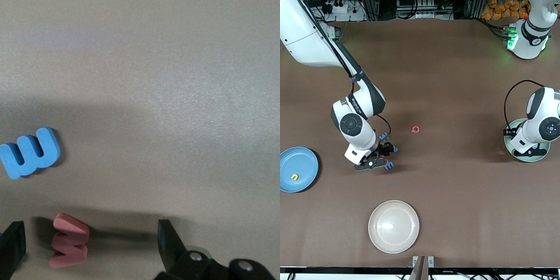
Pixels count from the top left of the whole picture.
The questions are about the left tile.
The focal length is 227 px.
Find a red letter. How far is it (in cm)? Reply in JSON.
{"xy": [69, 240], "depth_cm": 14.8}
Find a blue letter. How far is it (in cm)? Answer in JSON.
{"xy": [30, 153], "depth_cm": 14.1}
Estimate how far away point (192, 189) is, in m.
0.147
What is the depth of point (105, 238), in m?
0.154
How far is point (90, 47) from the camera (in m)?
0.140
